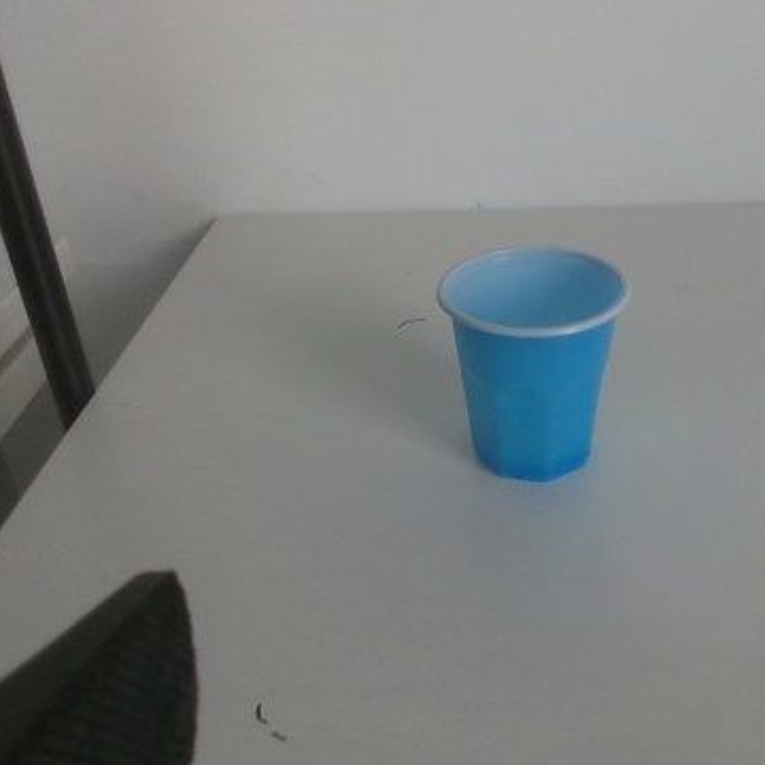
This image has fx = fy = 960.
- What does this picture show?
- A blue cup with a pale rim stands on a white table against a light wall, with a dark pole to the left and part of a dark gripper at the lower left.
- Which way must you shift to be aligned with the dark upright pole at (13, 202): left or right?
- To reach the dark upright pole at (13, 202), the hand has to go left.
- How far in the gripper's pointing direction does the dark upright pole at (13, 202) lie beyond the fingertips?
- In the gripper's forward direction, the gap from the tips to the dark upright pole at (13, 202) measures 32.2 cm.
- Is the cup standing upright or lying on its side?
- Standing upright
